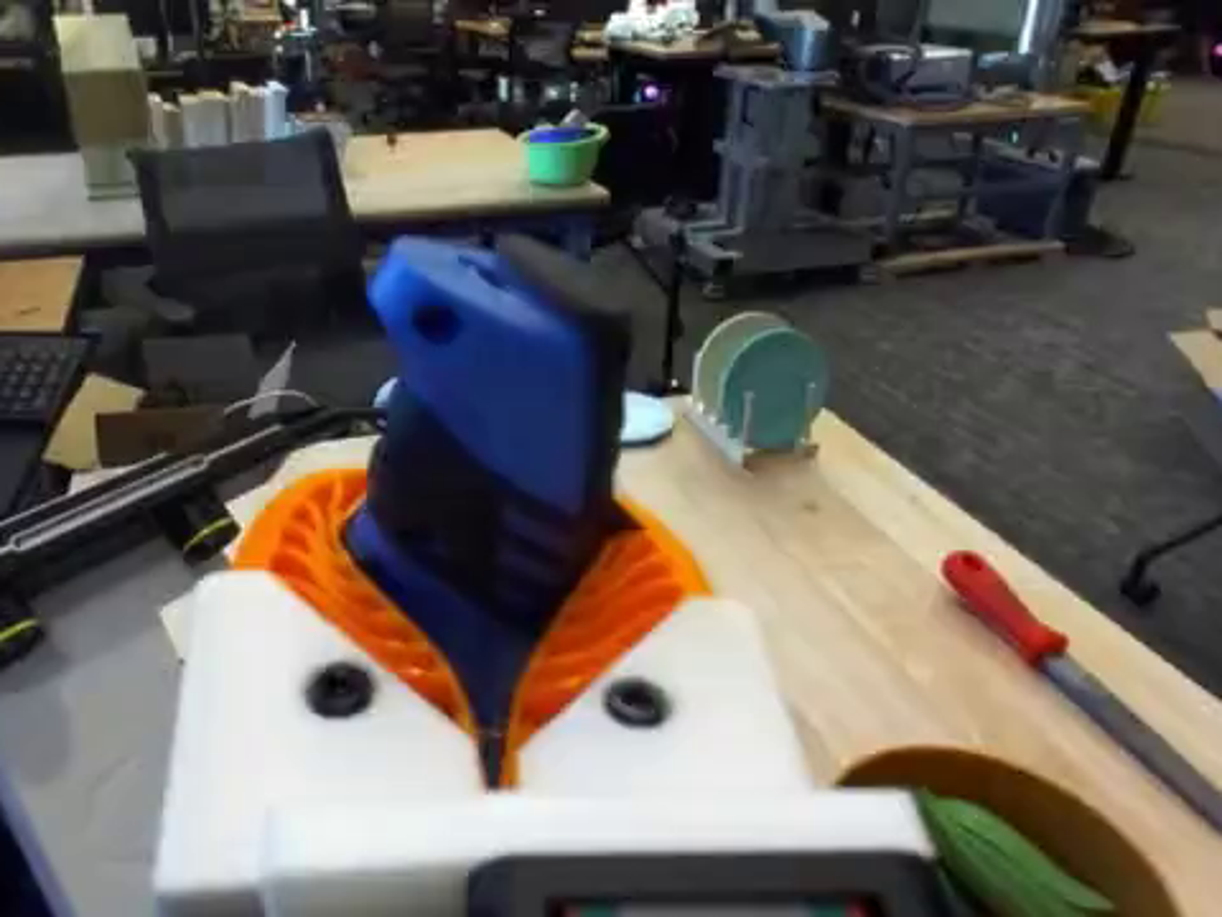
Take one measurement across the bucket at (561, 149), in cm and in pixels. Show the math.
Real size ≈ 20.3 cm
Opposite edges: (529, 158), (597, 154)
Size in pixels = √((597 - 529)² + (158 - 154)²) = 68 px
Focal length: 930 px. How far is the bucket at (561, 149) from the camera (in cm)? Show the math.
Distance = focal length × real size / size in pixels = 930 × 20.3 / 68 = 277.6 cm
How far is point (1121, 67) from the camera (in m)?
5.888
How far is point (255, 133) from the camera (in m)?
2.479
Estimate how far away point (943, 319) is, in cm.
379.4
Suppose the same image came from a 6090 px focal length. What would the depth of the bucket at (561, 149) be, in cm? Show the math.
Distance = focal length × real size / size in pixels = 6090 × 20.3 / 68 = 1818.0 cm
